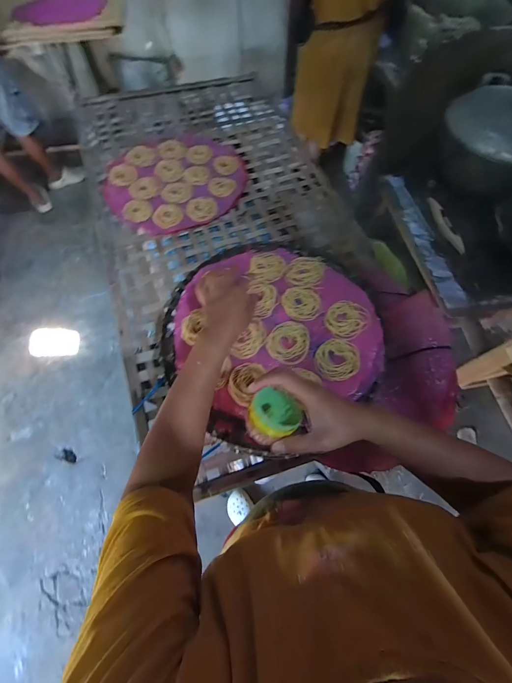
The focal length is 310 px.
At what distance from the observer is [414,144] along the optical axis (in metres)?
1.492

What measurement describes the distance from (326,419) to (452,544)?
0.487 ft

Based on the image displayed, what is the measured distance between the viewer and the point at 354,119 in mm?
1629

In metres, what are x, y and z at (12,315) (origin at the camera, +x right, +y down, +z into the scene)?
(-1.395, -0.148, 1.753)

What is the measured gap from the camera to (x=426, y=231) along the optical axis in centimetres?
131.7

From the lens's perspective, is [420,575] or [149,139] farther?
[149,139]

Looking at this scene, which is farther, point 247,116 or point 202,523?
point 202,523

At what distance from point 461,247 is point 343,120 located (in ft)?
3.167

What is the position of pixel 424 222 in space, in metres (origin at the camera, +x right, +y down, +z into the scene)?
(0.733, -0.518, 1.332)

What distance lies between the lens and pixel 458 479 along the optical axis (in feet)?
1.140

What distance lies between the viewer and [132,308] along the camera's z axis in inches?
25.89

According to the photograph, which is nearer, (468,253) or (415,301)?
(415,301)

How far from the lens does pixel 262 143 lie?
89.9cm

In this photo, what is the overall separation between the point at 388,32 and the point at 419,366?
1.776m

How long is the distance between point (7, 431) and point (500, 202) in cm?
226.7

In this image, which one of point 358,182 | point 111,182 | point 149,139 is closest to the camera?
point 111,182

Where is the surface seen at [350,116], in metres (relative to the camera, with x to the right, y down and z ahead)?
(0.499, -1.188, 1.615)

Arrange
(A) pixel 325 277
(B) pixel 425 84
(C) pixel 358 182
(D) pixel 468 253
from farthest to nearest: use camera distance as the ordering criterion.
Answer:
(C) pixel 358 182, (B) pixel 425 84, (D) pixel 468 253, (A) pixel 325 277

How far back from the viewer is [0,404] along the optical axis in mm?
1523

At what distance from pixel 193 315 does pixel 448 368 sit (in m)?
0.492

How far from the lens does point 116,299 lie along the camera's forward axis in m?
0.657

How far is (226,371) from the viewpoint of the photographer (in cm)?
53.3

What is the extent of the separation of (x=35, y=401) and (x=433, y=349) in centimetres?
173.3
